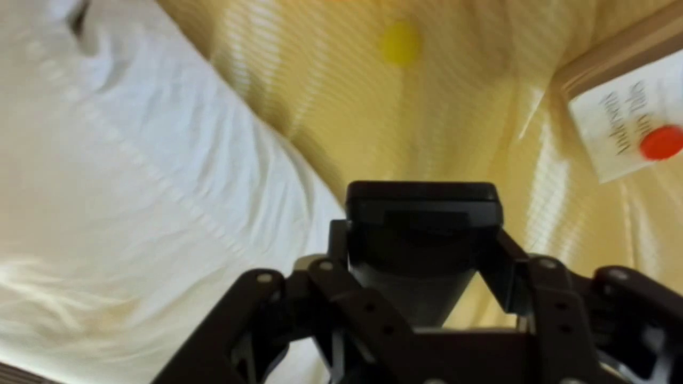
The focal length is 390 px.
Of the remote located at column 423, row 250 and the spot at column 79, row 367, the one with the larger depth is the spot at column 79, row 367.
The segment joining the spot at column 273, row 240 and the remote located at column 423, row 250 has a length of 228 millimeters.
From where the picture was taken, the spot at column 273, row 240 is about 350 millimeters away.
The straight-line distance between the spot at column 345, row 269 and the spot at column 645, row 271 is 474 millimeters.
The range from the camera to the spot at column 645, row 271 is 445 millimeters.
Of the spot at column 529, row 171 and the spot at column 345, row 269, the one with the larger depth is the spot at column 529, row 171.
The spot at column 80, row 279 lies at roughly 274 millimeters from the camera.
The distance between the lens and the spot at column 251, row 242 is 335 millimeters.
